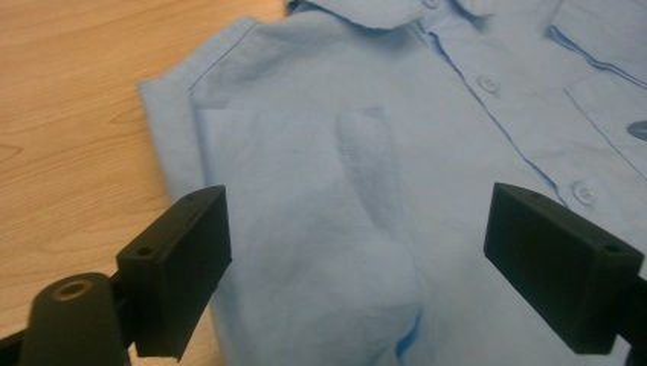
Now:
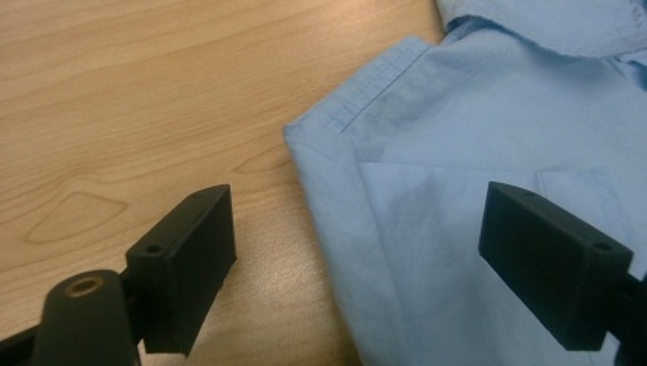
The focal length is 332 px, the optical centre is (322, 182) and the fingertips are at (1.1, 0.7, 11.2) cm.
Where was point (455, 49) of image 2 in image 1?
[278, 24]
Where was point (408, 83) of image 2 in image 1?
[242, 51]
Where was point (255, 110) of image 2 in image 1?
[130, 77]
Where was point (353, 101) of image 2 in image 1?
[199, 66]
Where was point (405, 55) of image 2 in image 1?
[238, 30]
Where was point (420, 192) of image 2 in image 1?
[246, 128]
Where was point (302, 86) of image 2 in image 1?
[171, 58]
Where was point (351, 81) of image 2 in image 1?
[197, 51]
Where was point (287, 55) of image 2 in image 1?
[160, 35]
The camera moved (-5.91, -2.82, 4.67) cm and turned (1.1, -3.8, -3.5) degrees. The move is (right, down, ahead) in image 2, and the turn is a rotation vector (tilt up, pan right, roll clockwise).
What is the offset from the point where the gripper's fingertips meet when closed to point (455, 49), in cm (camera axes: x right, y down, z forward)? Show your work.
In image 1: (278, 24)
Lens distortion: small
Corrected for the turn = (278, 24) rotated by (-1.1, 3.8, 3.5) degrees = (310, 31)
Parallax in x = 310 - 455 = -145 px
Pixels from centre = 310 - 322 = -12 px
Depth = (focal length * move right - pixels from centre * move ahead) / parallax = (332 * (-5.91) - (-12) * 4.67) / (-145) = (-1962.12 - (-56.04)) / (-145) = -1906.08 / (-145) = 13.1 cm
Right of the camera = (x - centre x) * depth / focal length = (455 - 322) * 13.1 / 332 = 5.2 cm
Down from the camera = (y - centre y) * depth / focal length = (49 - 182) * 13.1 / 332 = -5.2 cm
Offset = (right, down, depth) - fingertips = (5.2, -5.2, 13.1) - (1.1, 0.7, 11.2) = (4.1, -5.9, 1.9) cm
Between the fingers? no
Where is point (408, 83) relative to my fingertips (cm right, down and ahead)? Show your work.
In image 1: (242, 51)
Lens distortion: small
Corrected for the turn = (242, 51) rotated by (-1.1, 3.8, 3.5) degrees = (273, 56)
Parallax in x = 273 - 408 = -135 px
Pixels from centre = 273 - 322 = -49 px
Depth = (focal length * move right - pixels from centre * move ahead) / parallax = (332 * (-5.91) - (-49) * 4.67) / (-135) = (-1962.12 - (-228.83)) / (-135) = -1733.29 / (-135) = 12.8 cm
Right of the camera = (x - centre x) * depth / focal length = (408 - 322) * 12.8 / 332 = 3.3 cm
Down from the camera = (y - centre y) * depth / focal length = (83 - 182) * 12.8 / 332 = -3.8 cm
Offset = (right, down, depth) - fingertips = (3.3, -3.8, 12.8) - (1.1, 0.7, 11.2) = (2.2, -4.5, 1.6) cm
Between the fingers? no
